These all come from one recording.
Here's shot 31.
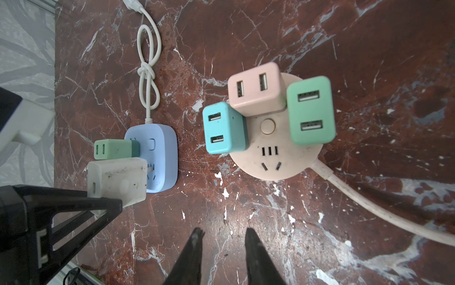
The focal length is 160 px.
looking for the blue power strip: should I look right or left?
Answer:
left
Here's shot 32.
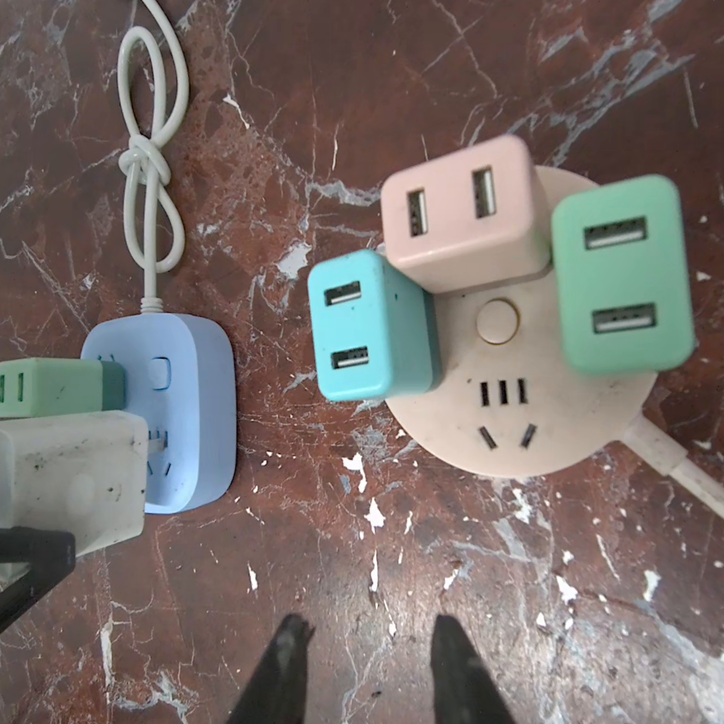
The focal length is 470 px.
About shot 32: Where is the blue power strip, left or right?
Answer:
left
